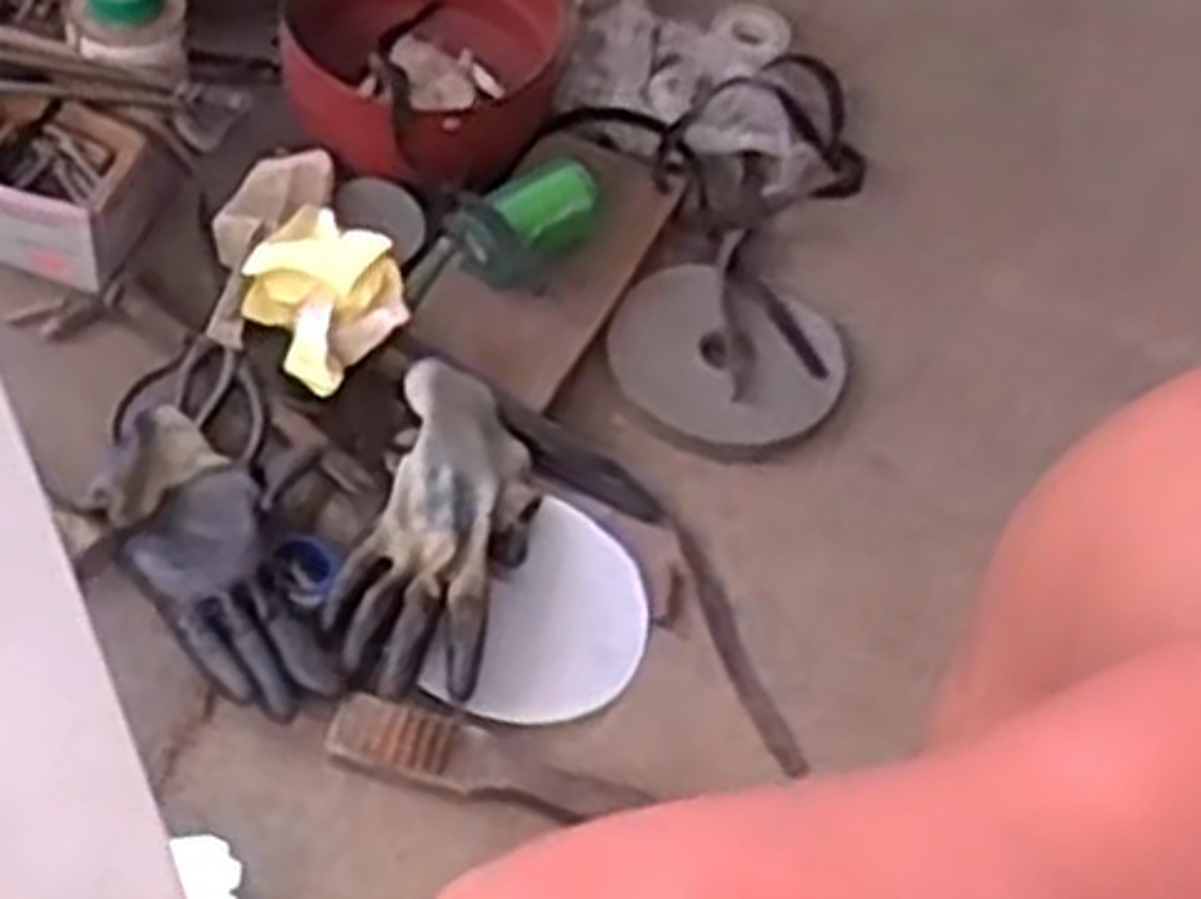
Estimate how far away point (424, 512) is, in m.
1.044
